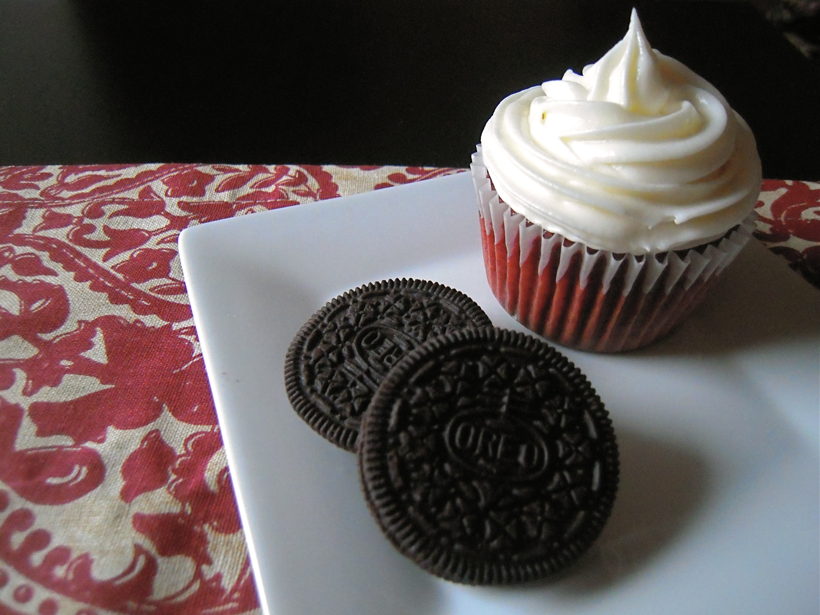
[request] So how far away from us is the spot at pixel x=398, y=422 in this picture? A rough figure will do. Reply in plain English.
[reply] 17 cm from the camera.
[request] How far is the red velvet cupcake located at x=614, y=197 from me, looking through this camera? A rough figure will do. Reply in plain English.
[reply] 18 cm or so.
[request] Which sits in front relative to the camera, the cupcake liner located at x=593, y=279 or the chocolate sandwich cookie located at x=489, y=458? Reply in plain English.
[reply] Going with the chocolate sandwich cookie.
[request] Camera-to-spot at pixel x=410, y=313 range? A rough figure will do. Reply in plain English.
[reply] I'd estimate 20 cm.
